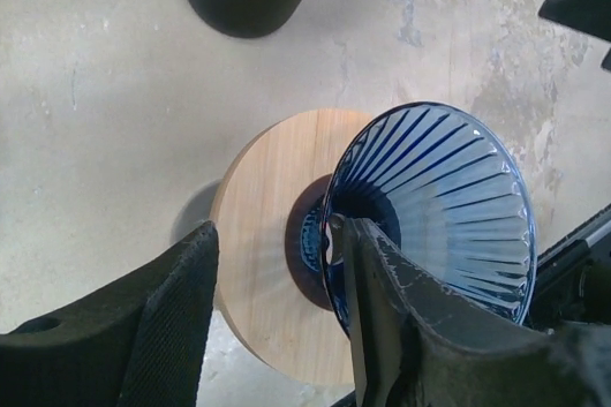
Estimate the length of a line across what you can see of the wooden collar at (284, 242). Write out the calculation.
Actual size ≈ 10.4 cm
Opposite edges: (276, 369), (294, 116)
Apparent size = sqrt((294 - 276)^2 + (369 - 116)^2) = 254 px
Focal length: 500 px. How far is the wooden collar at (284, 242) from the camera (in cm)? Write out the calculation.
Distance = focal length * actual size / apparent size = 500 * 10.4 / 254 = 20.5 cm
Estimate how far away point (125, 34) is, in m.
0.324
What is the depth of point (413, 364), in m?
0.062
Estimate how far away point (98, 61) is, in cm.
31.3
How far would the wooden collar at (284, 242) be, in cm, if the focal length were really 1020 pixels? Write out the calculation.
Distance = focal length * actual size / apparent size = 1020 * 10.4 / 254 = 41.8 cm
